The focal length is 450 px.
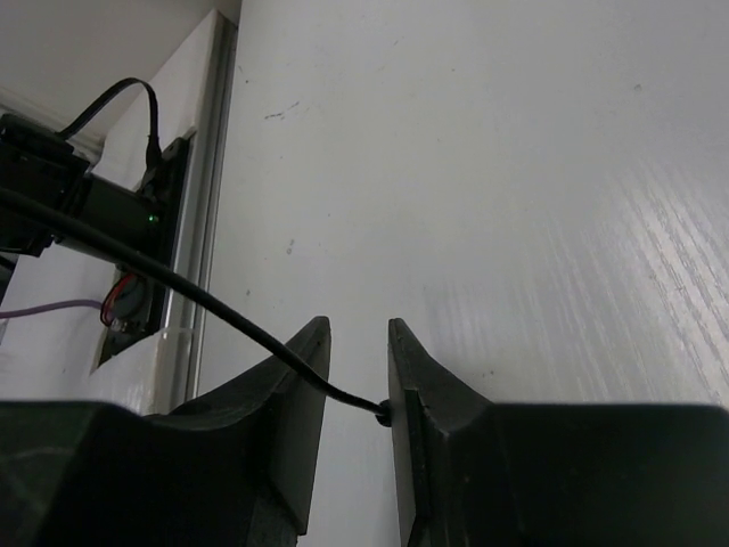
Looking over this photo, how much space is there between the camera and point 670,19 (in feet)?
0.50

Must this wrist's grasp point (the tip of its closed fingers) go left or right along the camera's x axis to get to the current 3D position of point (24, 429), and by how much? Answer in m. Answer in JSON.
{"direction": "left", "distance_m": 0.020}

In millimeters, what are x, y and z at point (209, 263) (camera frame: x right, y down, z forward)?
(-121, -5, 327)

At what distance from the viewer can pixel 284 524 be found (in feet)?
0.27

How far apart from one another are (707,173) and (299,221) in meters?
0.19

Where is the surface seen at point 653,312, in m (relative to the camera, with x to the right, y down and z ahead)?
(0.079, 0.012, 0.126)

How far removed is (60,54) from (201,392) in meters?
0.52

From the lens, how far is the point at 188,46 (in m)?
0.52

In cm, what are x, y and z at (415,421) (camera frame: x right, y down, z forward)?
(0.6, 2.3, 6.9)

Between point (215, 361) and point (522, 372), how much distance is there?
188 millimetres

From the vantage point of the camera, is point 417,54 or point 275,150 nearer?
point 417,54

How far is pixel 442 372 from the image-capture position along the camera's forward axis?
0.10 meters

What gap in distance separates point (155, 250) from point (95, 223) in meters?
0.05

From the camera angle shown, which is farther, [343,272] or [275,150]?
[275,150]

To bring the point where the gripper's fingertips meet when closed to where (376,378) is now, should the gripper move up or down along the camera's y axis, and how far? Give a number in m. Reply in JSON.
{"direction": "down", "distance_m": 0.025}

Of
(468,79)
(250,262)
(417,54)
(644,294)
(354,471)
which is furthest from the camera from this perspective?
(250,262)

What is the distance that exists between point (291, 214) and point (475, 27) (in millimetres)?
140

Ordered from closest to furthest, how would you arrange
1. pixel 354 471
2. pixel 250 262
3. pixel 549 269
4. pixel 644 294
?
pixel 644 294 < pixel 549 269 < pixel 354 471 < pixel 250 262

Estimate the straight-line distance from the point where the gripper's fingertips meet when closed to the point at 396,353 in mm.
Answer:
42

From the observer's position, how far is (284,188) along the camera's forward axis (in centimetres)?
28.3

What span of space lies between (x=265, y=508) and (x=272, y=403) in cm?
1.6

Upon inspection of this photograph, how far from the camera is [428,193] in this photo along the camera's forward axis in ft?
0.65

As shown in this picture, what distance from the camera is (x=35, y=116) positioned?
607 millimetres

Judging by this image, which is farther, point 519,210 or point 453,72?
point 453,72

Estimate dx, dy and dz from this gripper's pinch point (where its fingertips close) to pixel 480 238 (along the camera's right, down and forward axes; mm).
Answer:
(47, -31, 24)

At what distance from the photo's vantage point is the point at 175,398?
0.957ft

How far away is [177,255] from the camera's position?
0.34 m
